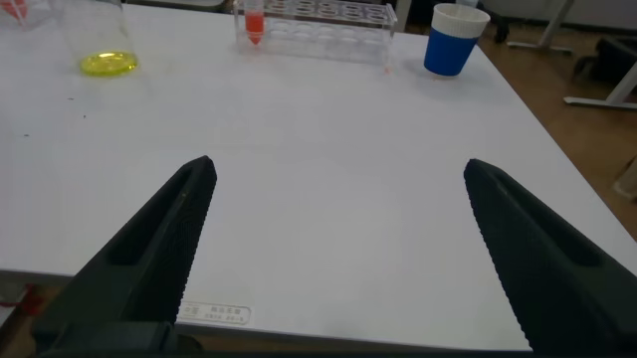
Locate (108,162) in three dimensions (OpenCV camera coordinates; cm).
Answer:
(-20.2, -1.9, 31.3)

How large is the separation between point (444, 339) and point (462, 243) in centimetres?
9.0

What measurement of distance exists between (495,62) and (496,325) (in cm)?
271.6

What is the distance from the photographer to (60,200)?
0.275 meters

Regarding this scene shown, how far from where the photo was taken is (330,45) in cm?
51.4

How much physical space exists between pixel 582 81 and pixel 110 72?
2957 mm

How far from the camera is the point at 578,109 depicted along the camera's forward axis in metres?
1.997

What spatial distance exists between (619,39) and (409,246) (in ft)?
10.092

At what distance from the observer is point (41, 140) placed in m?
0.327

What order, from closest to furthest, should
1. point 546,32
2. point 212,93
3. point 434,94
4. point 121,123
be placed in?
point 121,123
point 212,93
point 434,94
point 546,32

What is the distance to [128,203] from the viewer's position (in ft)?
0.914

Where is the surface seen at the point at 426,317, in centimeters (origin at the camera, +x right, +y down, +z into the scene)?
(7.9, 9.7, 23.0)

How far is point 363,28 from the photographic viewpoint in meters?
0.527

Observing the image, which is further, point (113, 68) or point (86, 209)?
point (113, 68)

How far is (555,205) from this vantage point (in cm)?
32.3

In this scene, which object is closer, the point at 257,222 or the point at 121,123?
the point at 257,222

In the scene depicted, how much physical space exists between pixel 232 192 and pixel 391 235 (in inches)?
5.84

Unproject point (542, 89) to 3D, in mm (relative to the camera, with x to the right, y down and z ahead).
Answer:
(1525, -622, 2150)

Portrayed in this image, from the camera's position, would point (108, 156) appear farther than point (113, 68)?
No

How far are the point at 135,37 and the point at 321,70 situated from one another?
12.21 inches

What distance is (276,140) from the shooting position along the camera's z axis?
14.16 inches

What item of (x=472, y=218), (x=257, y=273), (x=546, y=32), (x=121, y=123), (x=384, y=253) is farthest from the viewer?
(x=546, y=32)

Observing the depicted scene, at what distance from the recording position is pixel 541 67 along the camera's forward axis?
7.959ft
